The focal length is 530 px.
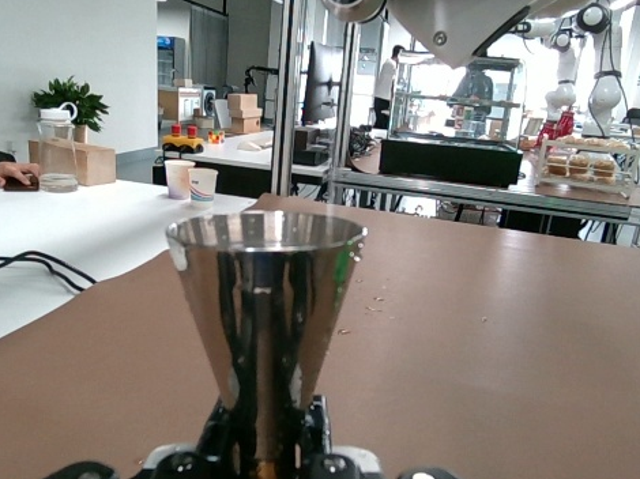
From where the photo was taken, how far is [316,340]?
0.116m

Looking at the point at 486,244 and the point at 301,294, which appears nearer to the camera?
the point at 301,294

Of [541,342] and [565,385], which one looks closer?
[565,385]

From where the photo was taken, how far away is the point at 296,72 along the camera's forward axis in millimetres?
1297

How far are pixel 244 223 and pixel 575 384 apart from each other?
0.558m

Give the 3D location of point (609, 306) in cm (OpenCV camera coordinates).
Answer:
(44.3, 10.3, 81.6)

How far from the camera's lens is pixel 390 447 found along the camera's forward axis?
0.448m

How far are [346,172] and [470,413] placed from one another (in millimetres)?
1470

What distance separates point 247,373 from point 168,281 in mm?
678

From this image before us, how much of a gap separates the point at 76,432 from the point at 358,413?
245 mm

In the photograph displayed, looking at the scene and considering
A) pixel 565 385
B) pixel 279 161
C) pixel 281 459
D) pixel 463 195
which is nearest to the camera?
pixel 281 459

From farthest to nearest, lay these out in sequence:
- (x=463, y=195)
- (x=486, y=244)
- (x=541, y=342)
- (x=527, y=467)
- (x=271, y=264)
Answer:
(x=463, y=195) > (x=486, y=244) > (x=541, y=342) > (x=527, y=467) > (x=271, y=264)

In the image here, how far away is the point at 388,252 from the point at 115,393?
612 mm

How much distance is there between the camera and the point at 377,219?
123.4 centimetres

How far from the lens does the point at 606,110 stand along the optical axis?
2207mm

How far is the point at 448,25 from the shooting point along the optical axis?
26.6 cm

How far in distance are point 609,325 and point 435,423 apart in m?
0.399

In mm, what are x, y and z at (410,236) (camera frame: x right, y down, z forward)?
(188, -7, 1112)

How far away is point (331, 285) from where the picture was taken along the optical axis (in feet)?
0.363

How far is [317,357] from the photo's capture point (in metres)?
0.120

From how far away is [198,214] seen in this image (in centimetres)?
118.1

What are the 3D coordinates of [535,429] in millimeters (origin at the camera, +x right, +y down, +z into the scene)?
(201, 177, 494)
